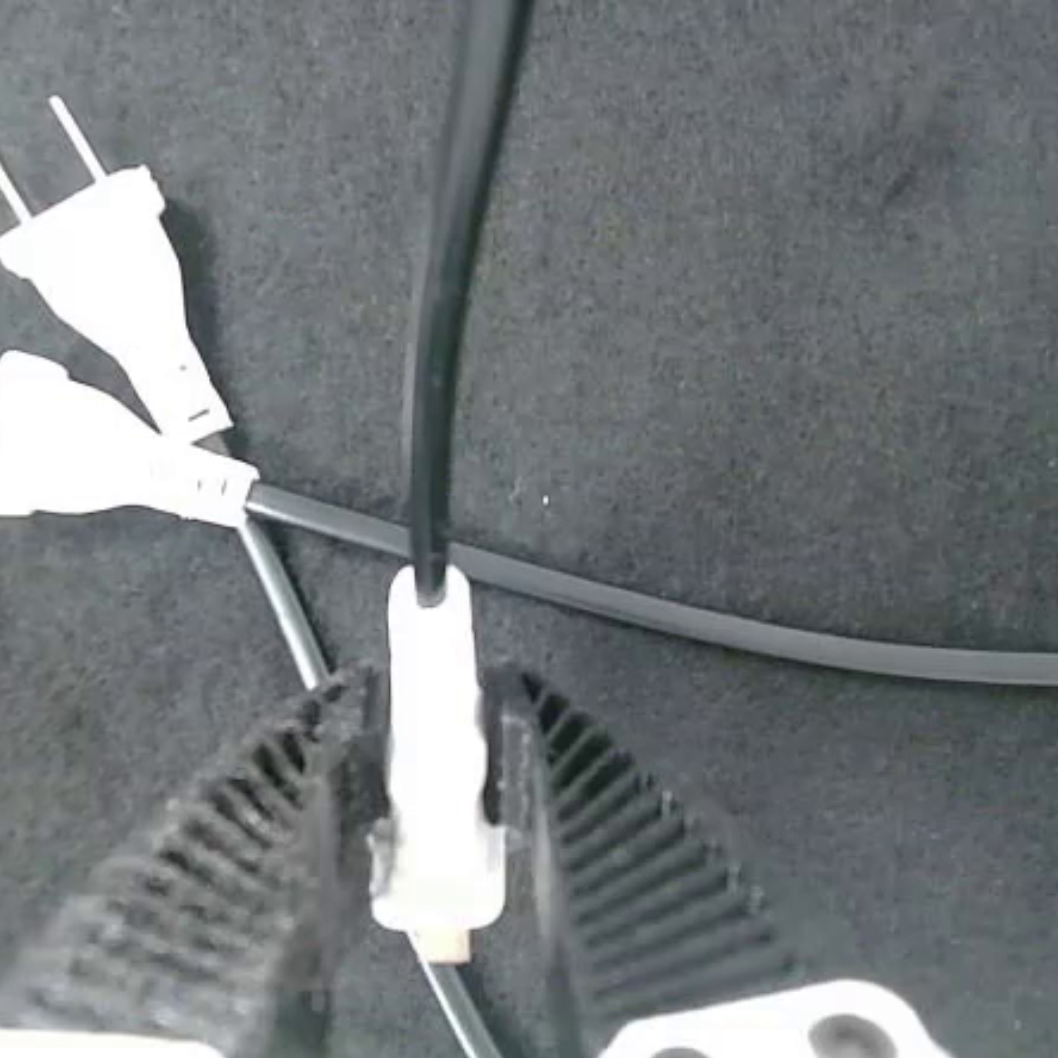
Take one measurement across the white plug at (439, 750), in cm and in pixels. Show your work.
Actual size ≈ 4.1 cm
Endpoints: (439, 604), (439, 961)
Apparent size = 961 - 604 = 357 px
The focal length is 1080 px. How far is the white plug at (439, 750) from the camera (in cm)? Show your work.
Distance from the camera = focal length × actual size / apparent size = 1080 × 4.1 / 357 = 12.4 cm
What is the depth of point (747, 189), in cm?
16.7
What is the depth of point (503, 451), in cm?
16.8
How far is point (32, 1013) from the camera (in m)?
0.080
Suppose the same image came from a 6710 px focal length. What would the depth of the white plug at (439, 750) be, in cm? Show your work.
Distance from the camera = focal length × actual size / apparent size = 6710 × 4.1 / 357 = 77.1 cm
